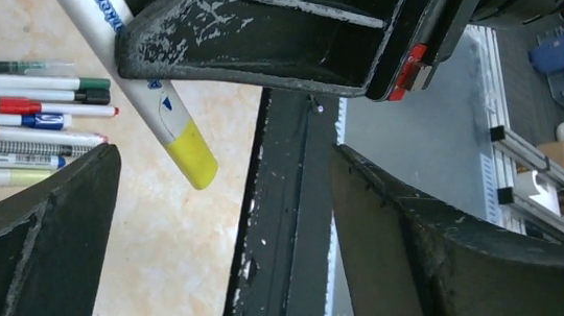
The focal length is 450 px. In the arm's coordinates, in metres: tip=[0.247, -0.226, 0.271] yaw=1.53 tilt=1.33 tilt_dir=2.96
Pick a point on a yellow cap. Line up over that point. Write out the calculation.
Yellow cap: at (192, 152)
Going straight down, the gripper lands at: (211, 162)
Error right in the image ≈ -0.010 m
Error up in the image ≈ 0.001 m
Image right, in the arm's axes = (cos(yaw), sin(yaw)) = (cos(1.53), sin(1.53)) = (0.041, 0.999)
Image up, in the arm's axes = (-sin(yaw), cos(yaw)) = (-0.999, 0.041)
Move = error right × image right + error up × image up = -0.010 × (0.041, 0.999) + 0.001 × (-0.999, 0.041) = (-0.001, -0.010) m
New position = tip + move = (0.247, -0.226) + (-0.001, -0.010) = (0.246, -0.236) m
Length of the move = √((-0.001)² + (-0.010)²) = 0.010 m
Lined up to begin with (within 0.02 m)? 0.010 < 0.02, so yes
